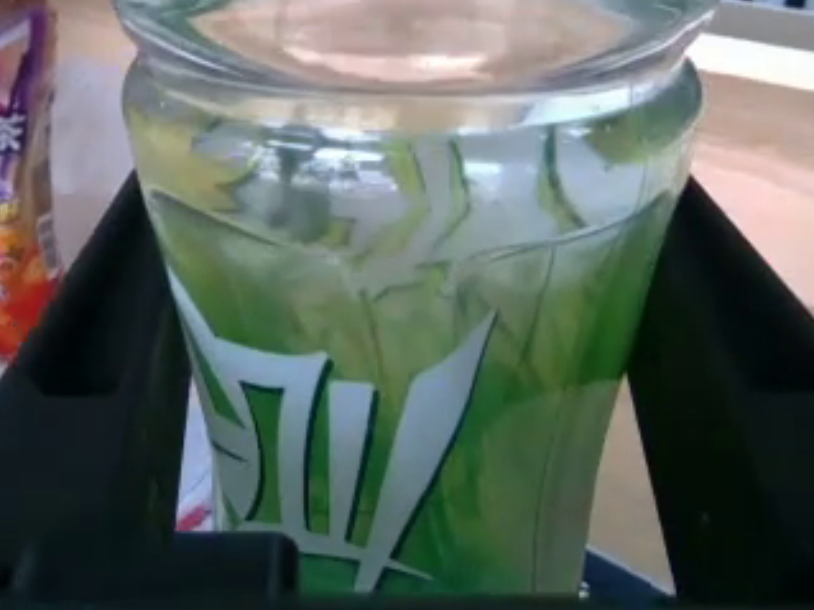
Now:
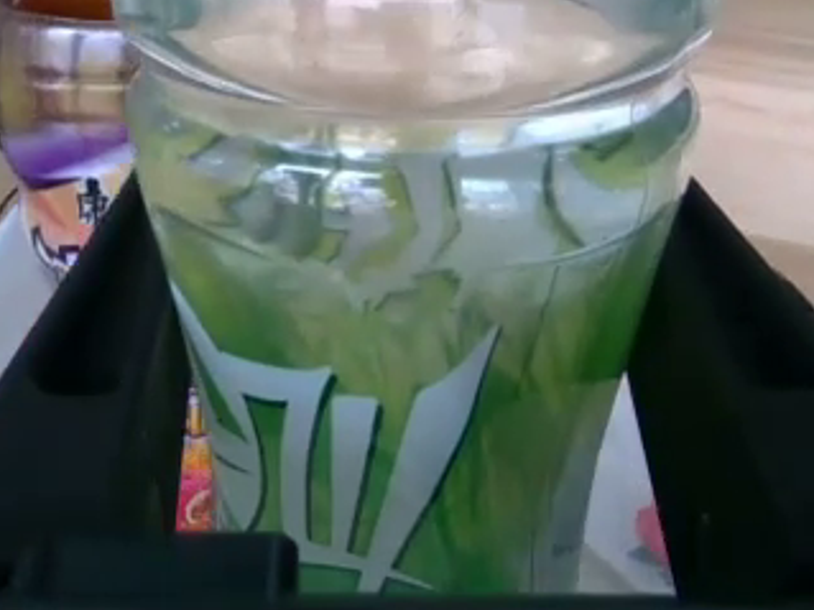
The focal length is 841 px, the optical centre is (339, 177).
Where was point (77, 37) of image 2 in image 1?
out of view
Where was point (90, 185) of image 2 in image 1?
out of view
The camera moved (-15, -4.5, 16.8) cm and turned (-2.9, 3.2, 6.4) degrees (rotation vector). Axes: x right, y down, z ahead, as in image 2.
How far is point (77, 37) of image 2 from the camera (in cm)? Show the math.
In image 1: out of view, so can't triangulate
Estimated depth: about 17.4 cm
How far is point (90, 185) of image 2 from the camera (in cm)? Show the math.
In image 1: out of view, so can't triangulate
Estimated depth: about 17.8 cm
